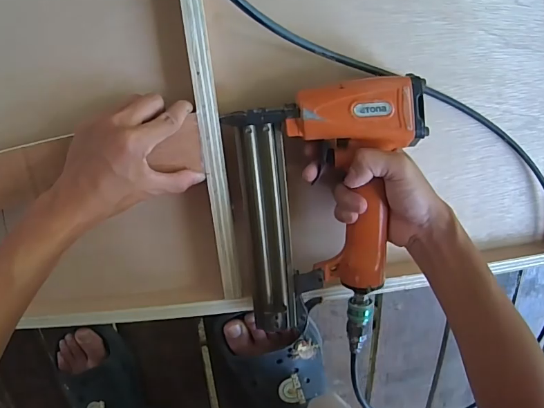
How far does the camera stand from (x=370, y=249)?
1.261 feet

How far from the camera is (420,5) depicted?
0.374m

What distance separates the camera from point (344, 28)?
0.380m

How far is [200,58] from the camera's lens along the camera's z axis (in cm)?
34.6

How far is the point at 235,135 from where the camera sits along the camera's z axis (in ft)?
1.197

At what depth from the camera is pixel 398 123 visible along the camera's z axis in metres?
0.342

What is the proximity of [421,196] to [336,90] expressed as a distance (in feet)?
0.376

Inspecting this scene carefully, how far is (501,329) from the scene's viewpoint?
0.309 meters

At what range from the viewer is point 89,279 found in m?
0.421

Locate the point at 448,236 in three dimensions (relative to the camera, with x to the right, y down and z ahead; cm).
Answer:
(15.7, 2.6, 35.2)

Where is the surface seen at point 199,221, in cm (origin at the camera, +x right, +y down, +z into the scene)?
(-7.5, 1.8, 43.2)

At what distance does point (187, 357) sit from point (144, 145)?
0.305 metres

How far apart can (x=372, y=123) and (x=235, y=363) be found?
29.8 centimetres

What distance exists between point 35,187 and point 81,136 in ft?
0.269

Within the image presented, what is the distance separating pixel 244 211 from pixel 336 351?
0.247m

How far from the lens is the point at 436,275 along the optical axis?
0.363 metres

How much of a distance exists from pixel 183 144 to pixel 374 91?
0.170m

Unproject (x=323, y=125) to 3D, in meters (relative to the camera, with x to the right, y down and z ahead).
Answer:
(0.044, -0.065, 0.349)
